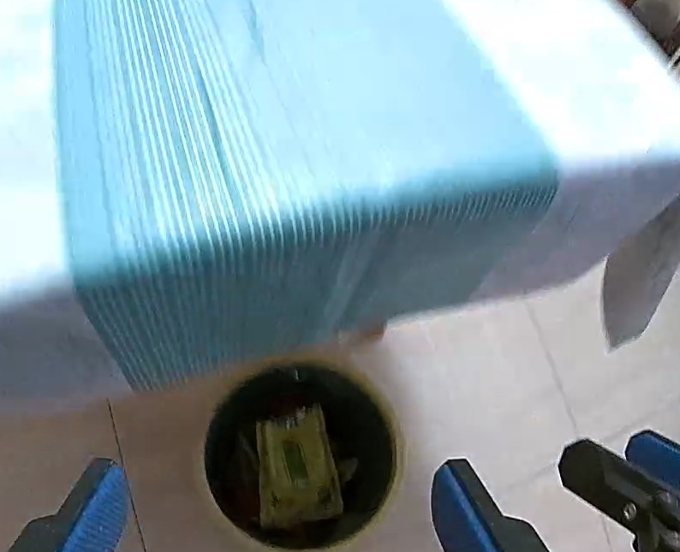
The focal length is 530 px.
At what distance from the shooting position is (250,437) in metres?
0.688

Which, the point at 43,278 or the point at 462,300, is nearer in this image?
the point at 43,278

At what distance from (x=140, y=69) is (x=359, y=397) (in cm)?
48.5

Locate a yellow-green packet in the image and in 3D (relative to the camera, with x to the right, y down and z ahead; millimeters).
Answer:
(298, 471), at (-52, 260, 666)

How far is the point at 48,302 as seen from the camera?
18.6cm

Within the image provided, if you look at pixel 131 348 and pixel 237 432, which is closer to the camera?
pixel 131 348

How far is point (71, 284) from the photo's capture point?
0.188 metres

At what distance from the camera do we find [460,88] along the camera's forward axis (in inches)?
10.74

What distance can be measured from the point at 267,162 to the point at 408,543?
72.1cm

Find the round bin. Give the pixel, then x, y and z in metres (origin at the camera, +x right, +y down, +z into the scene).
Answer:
[382,508], at (0.051, 0.252, 0.537)

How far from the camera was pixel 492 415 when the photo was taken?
34.30 inches

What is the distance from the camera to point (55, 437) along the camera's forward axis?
722mm

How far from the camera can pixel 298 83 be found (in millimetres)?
253

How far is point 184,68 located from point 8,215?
114 mm

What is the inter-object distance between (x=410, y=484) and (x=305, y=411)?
24.4cm

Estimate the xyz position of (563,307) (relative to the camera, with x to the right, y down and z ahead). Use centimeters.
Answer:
(45.0, 5.4, 99.4)

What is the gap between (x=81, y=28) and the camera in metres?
0.251

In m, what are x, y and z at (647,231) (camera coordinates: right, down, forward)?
(0.257, -0.043, 0.387)

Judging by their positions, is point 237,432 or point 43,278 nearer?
point 43,278
